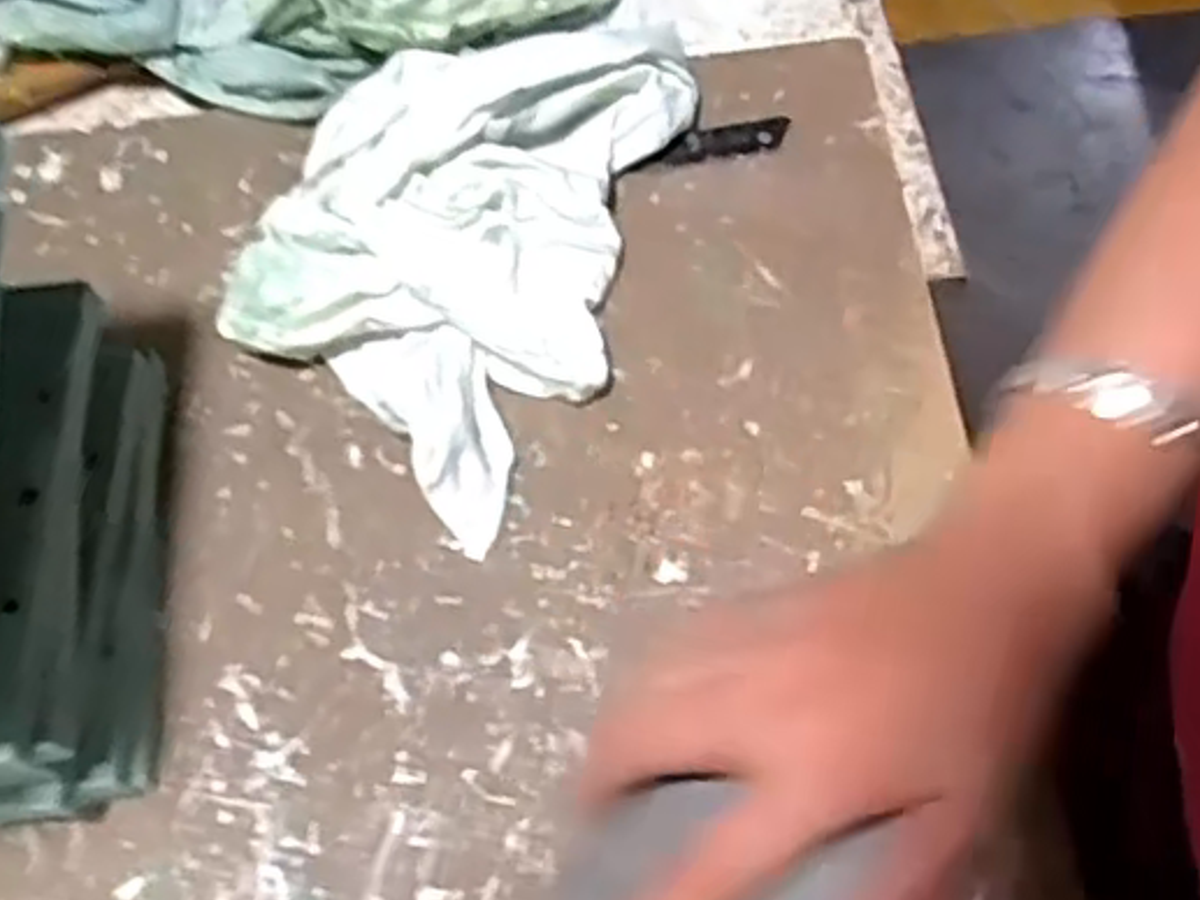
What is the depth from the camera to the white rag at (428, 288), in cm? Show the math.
Edges: (662, 24), (378, 419)
True span across the view ≈ 17.8 cm
Apparent span = sqrt((662 - 378)^2 + (419 - 24)^2) = 486 px
Focal length ≈ 1300 px
Distance = focal length * true span / apparent span = 1300 * 17.8 / 486 = 47.6 cm
